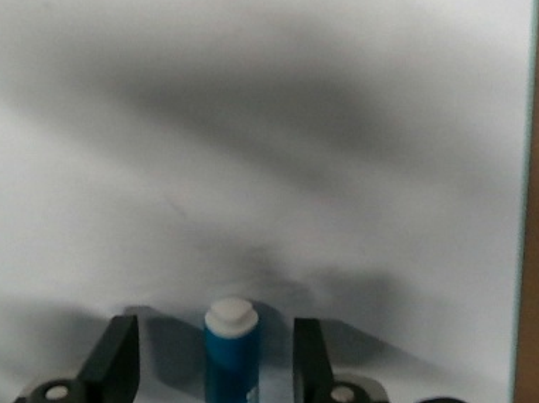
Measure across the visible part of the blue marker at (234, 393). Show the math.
True size ≈ 1.5 cm
Edges: (205, 393), (258, 393)
Size in pixels = 258 - 205 = 53 px
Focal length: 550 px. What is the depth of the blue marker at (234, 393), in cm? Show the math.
Depth = focal length · true size / size in pixels = 550 · 1.5 / 53 = 15.6 cm
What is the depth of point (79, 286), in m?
0.16
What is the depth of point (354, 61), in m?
0.14
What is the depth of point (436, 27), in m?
0.14
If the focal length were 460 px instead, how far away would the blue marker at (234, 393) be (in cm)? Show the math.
Depth = focal length · true size / size in pixels = 460 · 1.5 / 53 = 13.0 cm
